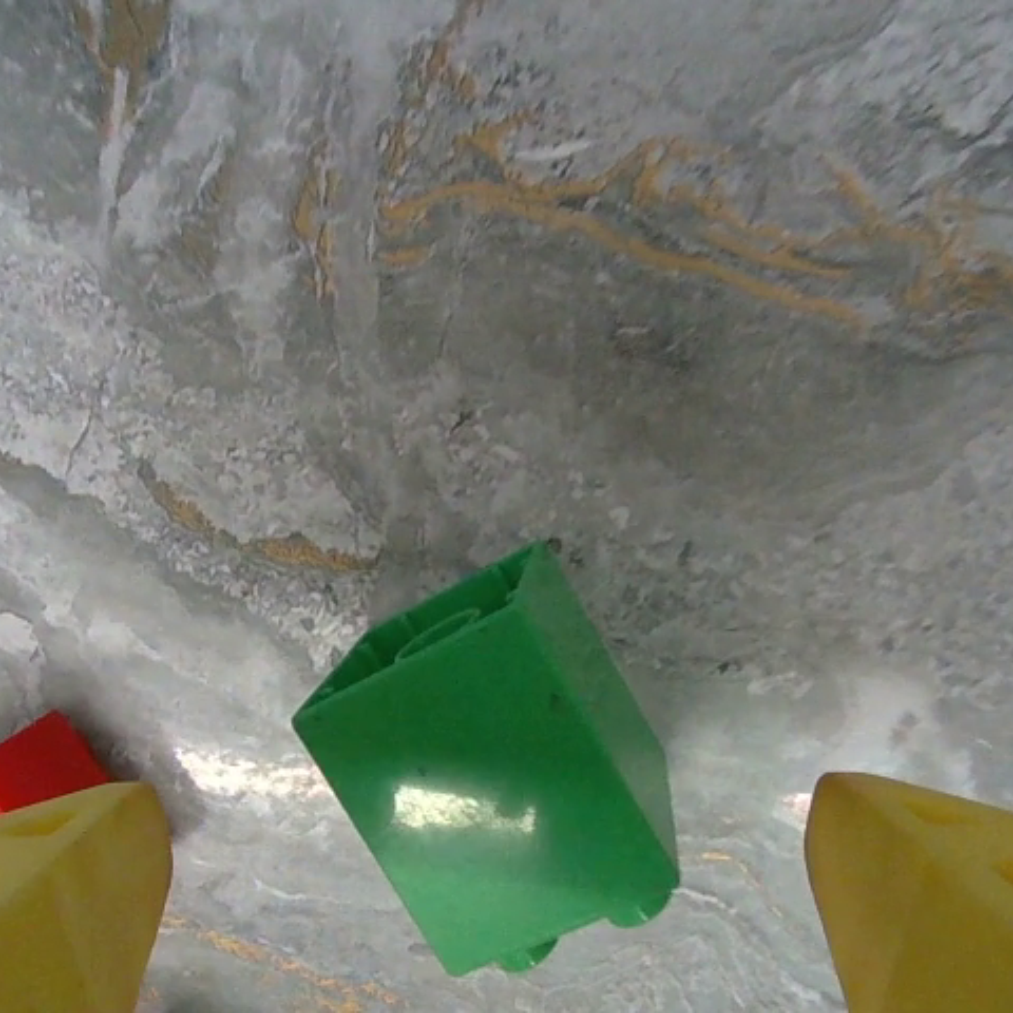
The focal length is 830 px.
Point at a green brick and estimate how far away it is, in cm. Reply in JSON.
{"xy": [488, 779], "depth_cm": 9.3}
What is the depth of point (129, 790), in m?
0.086
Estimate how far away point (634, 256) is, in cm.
11.1
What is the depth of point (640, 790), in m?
0.096
